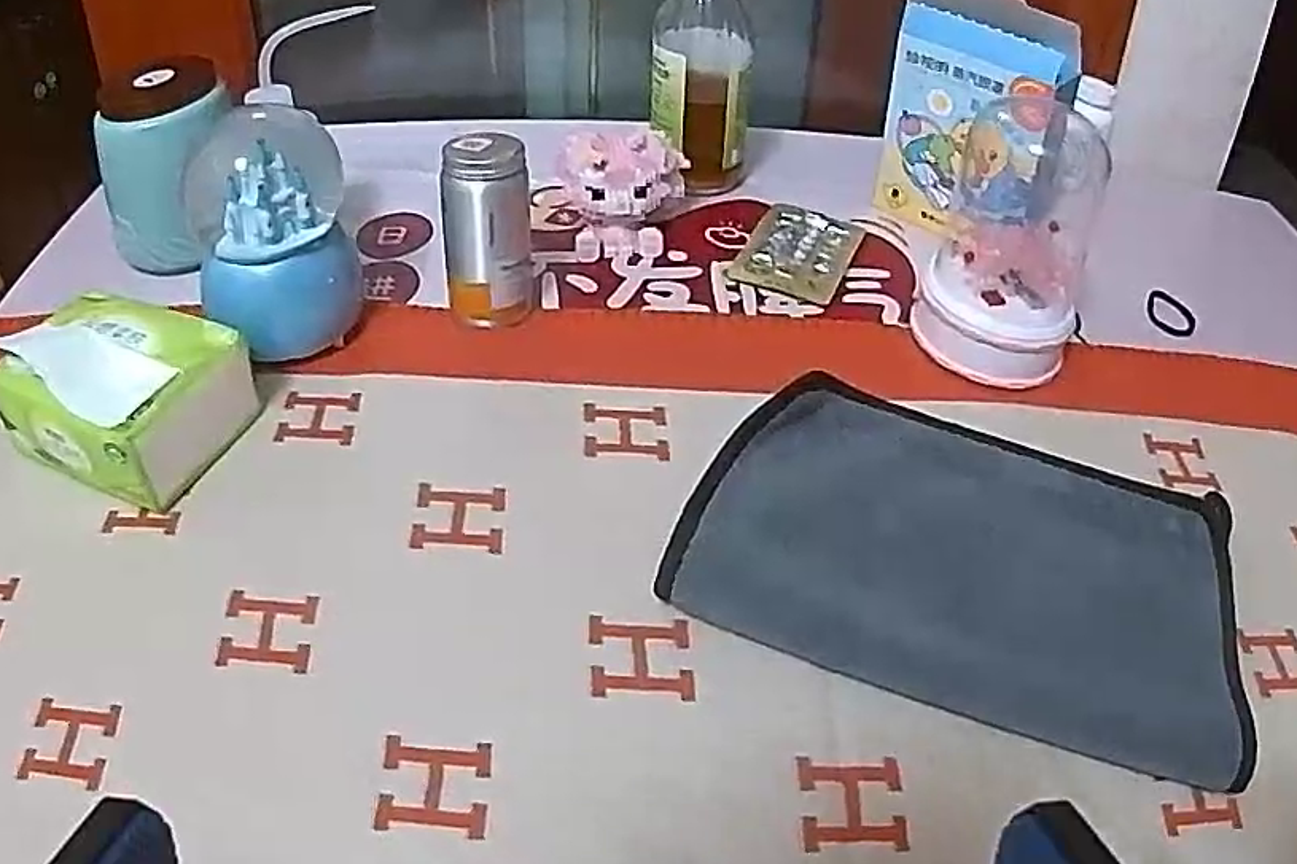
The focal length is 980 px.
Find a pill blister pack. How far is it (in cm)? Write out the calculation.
Location: (790, 247)
Edge pixels: (748, 238), (848, 271)
Size in pixels = sqrt((848 - 748)^2 + (271 - 238)^2) = 105 px
Actual size ≈ 7.4 cm
Distance from the camera = focal length * actual size / size in pixels = 980 * 7.4 / 105 = 69.1 cm
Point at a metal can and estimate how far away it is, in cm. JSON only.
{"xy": [487, 228], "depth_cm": 55.5}
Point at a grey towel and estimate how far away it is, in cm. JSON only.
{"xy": [965, 570], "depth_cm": 46.3}
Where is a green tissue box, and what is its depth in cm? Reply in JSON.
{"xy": [121, 403], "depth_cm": 46.4}
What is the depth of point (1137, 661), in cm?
42.5
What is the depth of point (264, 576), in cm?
47.2
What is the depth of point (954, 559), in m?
0.47
